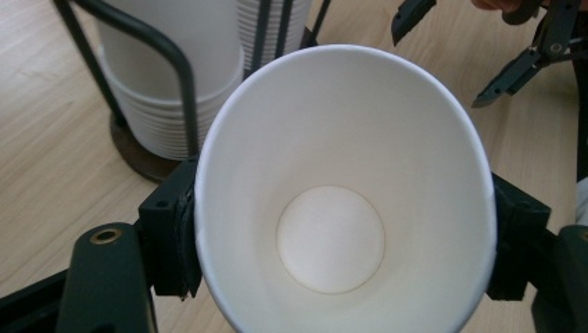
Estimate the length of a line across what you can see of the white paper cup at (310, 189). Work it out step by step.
Real size ≈ 6.8 cm
Edge pixels: (196, 189), (493, 189)
Size in pixels = 493 - 196 = 297 px
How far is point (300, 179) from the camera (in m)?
0.124
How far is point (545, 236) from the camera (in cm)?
6.6
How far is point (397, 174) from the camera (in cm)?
9.8
